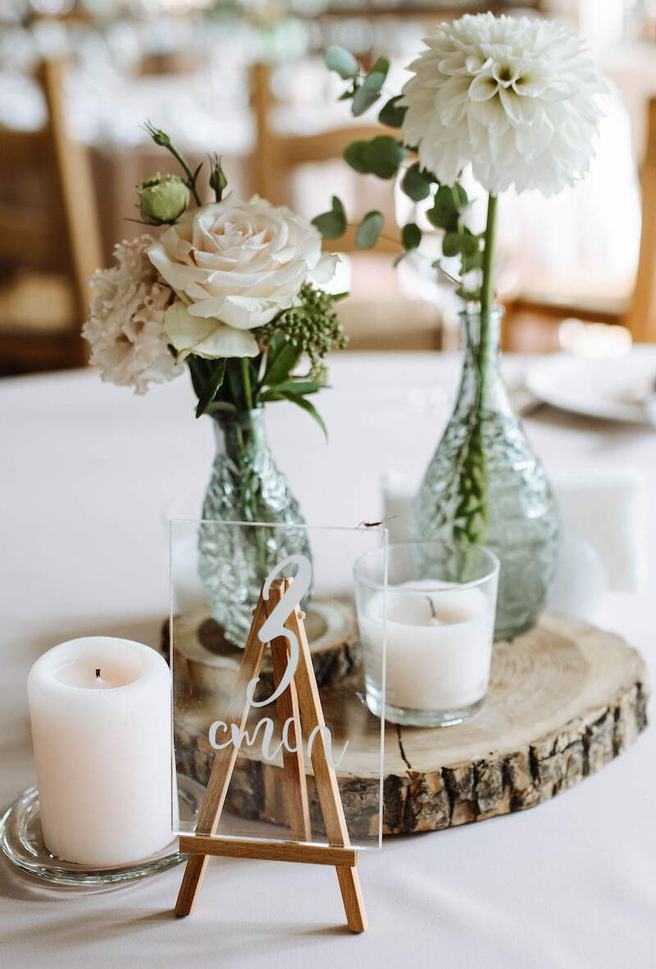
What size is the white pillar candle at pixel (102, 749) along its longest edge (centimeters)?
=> 10.3 centimetres
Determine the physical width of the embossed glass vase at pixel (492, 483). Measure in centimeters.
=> 7.2 centimetres
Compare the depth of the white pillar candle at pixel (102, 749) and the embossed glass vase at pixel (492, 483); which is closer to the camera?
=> the white pillar candle
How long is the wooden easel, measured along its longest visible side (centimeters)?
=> 15.4 centimetres
